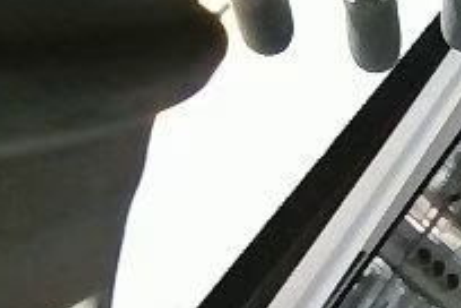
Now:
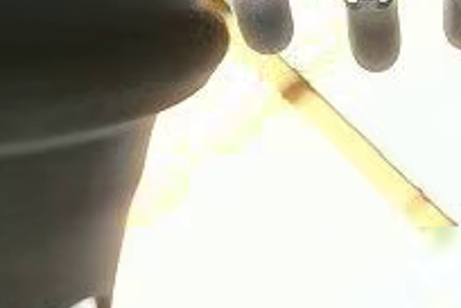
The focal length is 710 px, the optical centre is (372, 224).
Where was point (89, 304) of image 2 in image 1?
on the gripper
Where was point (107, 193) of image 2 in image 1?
on the gripper
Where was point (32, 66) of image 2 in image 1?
on the gripper
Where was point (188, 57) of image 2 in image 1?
on the gripper
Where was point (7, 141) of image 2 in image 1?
on the gripper
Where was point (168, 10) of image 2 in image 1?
on the gripper
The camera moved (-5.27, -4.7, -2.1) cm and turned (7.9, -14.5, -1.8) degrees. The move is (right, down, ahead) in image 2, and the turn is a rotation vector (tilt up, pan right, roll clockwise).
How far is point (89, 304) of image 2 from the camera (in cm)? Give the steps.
Match in image 1: it moves with the camera, so can't triangulate
Depth by eye ≈ 6.7 cm
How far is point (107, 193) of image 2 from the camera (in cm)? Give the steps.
Match in image 1: it moves with the camera, so can't triangulate
Depth by eye ≈ 6.0 cm
